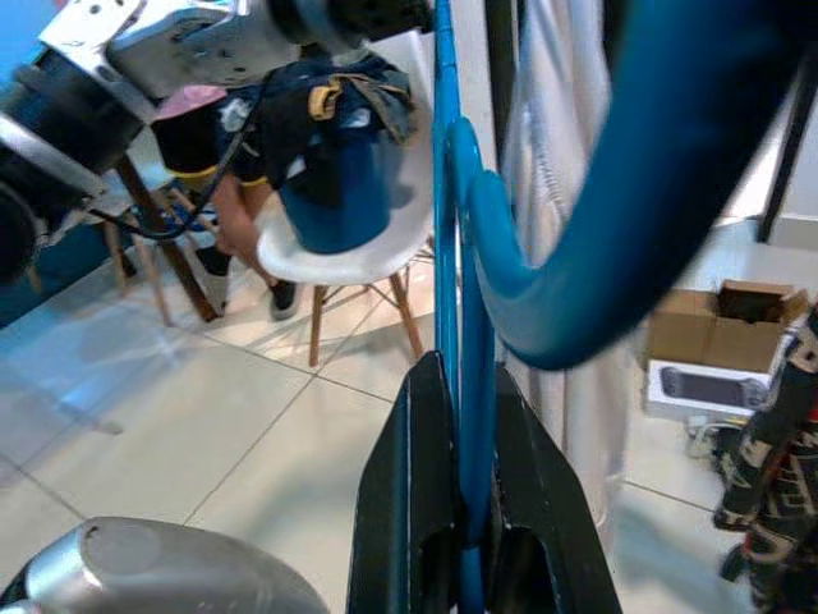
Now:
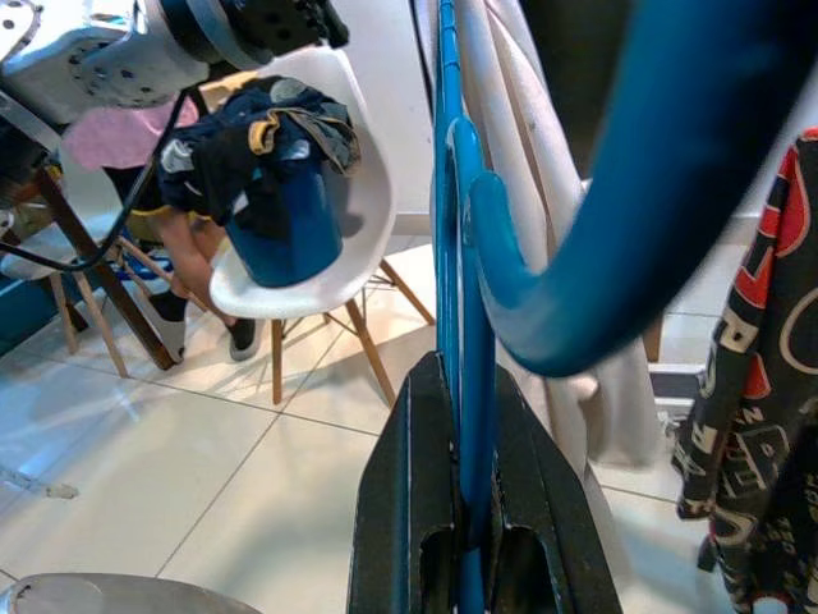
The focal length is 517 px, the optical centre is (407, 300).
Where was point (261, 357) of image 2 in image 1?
[300, 318]
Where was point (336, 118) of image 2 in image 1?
[397, 87]
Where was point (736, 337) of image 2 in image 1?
[809, 356]
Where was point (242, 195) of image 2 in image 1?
[298, 159]
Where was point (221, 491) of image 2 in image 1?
[254, 445]
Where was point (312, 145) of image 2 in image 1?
[371, 113]
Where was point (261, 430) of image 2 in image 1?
[295, 390]
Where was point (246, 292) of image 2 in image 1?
[292, 255]
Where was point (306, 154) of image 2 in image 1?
[365, 122]
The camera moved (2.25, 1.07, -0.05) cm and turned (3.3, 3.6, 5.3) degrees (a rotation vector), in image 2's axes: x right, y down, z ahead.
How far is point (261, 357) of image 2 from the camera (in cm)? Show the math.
Match in image 1: (300, 318)
Lens distortion: small
With the camera's turn undone = (300, 318) rotated by (-3.3, -3.6, -5.3) degrees = (269, 360)
Disparity in x = 269 − 261 = 8 px, too small to triangulate
Depth ≈ 149.8 cm
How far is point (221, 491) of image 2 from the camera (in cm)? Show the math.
Match in image 1: (254, 445)
Lens distortion: small
With the camera's turn undone = (254, 445) rotated by (-3.3, -3.6, -5.3) degrees = (231, 497)
Disparity in x = 231 − 221 = 10 px
Pixels from centre = 231 − 407 = -176 px
Depth = (focal length × move right − pixels from centre × move ahead) ÷ disparity = (517 × 2.25 − (-176) × (-0.05)) ÷ 10 = (1163.25 − 8.8) ÷ 10 = 1154.45 ÷ 10 = 115.4 cm
